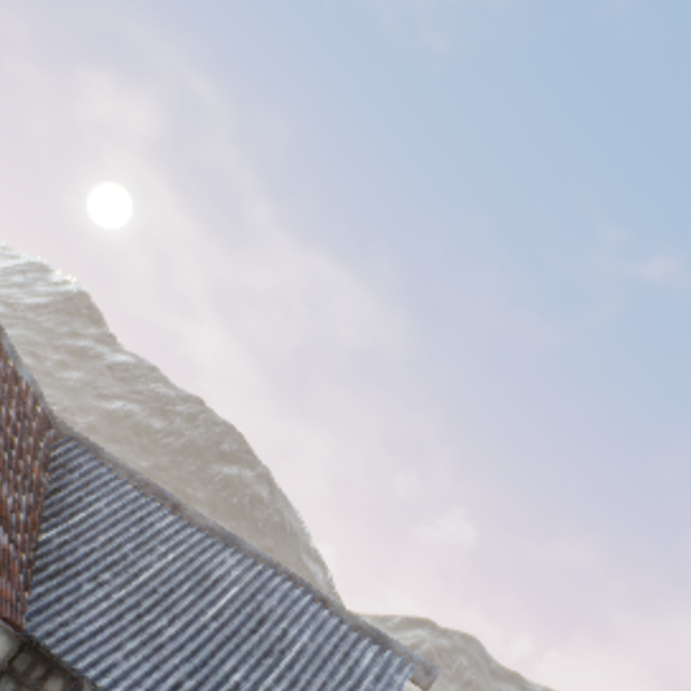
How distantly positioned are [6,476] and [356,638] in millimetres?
5706

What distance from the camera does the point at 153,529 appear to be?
41.1 ft

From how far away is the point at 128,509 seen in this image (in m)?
12.8

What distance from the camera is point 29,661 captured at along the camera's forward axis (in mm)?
10325

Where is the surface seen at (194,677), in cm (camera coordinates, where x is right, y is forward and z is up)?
(-203, 1016, -447)

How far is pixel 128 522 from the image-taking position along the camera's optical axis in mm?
12431

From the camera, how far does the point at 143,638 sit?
10.4 metres

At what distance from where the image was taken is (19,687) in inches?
399

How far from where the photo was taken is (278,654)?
11086mm

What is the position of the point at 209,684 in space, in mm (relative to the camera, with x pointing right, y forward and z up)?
(-1816, 10110, -4549)

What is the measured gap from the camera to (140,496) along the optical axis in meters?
13.2

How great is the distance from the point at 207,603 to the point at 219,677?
1.38 metres

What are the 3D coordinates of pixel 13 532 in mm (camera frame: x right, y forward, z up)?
(-4342, 10136, -2498)

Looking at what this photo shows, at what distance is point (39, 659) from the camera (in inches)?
407
